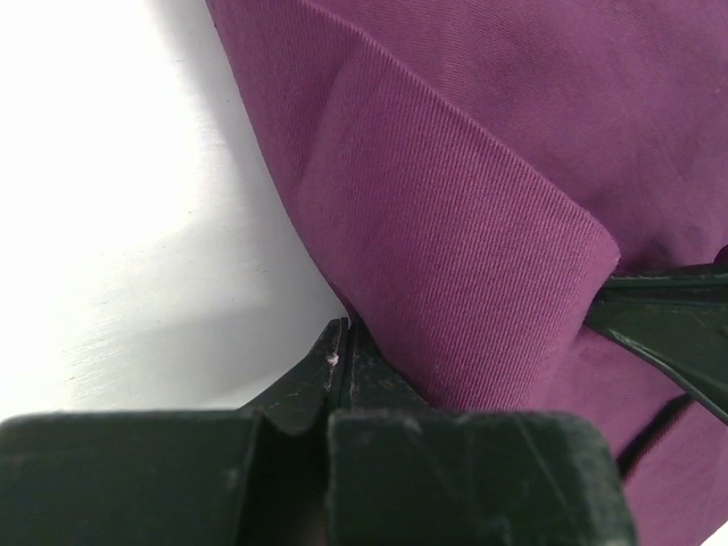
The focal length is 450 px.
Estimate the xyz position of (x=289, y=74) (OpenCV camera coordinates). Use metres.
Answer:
(-0.018, -0.047, 0.102)

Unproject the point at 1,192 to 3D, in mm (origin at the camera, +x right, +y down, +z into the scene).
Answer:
(-82, -19, 98)

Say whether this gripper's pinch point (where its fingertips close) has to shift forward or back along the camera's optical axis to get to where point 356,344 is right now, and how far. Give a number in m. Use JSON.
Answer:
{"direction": "back", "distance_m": 0.032}

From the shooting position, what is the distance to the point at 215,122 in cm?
11.4

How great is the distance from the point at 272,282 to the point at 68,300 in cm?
5.2

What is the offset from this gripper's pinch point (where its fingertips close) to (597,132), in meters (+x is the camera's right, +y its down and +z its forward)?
(0.096, -0.073, 0.022)

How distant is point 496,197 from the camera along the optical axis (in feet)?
0.304

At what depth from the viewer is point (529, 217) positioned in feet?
0.305

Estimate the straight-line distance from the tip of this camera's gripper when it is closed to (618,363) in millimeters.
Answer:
111

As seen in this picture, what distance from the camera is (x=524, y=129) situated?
154 millimetres

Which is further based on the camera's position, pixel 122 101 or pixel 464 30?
pixel 464 30

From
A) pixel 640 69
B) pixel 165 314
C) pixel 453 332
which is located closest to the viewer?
pixel 453 332

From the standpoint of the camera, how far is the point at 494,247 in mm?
93

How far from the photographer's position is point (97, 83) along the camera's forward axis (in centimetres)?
10.0

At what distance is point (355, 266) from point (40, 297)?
3.06 inches

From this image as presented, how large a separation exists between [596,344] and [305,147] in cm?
13.2

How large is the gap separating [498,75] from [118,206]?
0.394 ft

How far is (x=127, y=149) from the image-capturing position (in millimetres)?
107

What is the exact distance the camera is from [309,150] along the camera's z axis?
0.354 feet

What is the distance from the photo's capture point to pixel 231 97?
115mm

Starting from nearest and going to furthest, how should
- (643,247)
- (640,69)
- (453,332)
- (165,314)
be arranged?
(453,332), (165,314), (640,69), (643,247)

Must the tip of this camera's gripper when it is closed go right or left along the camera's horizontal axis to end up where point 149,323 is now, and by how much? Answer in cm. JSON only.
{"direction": "left", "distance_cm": 5.4}

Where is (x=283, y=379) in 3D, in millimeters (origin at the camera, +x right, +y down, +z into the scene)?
(-18, 21, 94)

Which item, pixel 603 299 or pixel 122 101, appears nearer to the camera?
pixel 122 101

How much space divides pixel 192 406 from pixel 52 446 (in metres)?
0.108

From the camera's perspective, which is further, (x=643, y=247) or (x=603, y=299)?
(x=643, y=247)

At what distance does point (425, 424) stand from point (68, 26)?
113mm
